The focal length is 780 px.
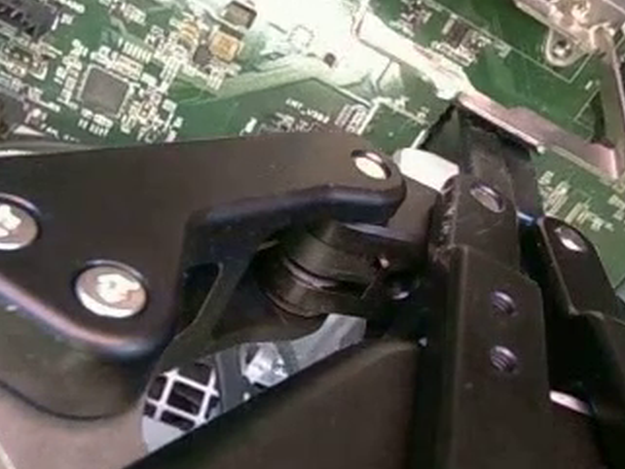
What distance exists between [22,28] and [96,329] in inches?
6.43

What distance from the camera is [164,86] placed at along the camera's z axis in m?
0.216

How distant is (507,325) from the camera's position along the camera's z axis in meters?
0.088

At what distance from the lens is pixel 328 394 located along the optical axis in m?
0.077

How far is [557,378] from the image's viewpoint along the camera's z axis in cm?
10.1

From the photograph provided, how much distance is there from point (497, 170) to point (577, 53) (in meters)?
0.072

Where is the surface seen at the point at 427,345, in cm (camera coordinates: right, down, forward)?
(1.3, 1.2, 8.6)

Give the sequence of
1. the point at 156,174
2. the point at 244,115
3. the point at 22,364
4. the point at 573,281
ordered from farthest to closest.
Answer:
the point at 244,115 > the point at 573,281 > the point at 156,174 > the point at 22,364

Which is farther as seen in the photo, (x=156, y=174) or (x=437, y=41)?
(x=437, y=41)

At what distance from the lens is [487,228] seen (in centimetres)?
11.9

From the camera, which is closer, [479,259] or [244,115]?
[479,259]

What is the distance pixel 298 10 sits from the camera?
198 mm

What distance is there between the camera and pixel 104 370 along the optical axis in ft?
0.228

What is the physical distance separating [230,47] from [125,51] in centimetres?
2.9

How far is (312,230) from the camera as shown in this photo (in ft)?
0.360

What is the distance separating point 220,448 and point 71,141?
0.179 meters

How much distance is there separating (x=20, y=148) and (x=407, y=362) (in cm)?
16.6

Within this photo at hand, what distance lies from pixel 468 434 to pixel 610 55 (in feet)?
0.492

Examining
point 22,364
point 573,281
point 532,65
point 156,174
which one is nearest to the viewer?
point 22,364

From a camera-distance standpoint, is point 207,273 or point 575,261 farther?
point 575,261

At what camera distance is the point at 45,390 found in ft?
0.232

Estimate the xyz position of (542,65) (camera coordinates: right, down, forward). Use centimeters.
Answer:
(6.1, -4.5, 19.8)

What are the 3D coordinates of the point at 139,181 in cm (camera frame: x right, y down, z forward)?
(-1.9, -0.6, 8.9)
